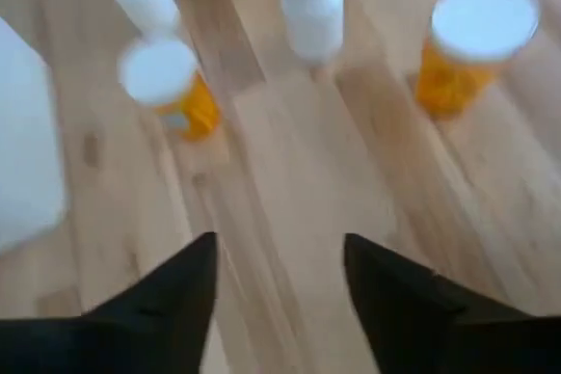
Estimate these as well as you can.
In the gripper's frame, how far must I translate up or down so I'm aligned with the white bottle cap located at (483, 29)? Up by 0.070 m.
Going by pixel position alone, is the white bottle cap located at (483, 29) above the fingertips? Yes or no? Yes.
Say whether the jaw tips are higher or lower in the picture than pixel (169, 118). Lower.
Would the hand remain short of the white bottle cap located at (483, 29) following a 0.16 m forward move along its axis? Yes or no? No.
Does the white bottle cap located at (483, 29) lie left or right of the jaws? Right.
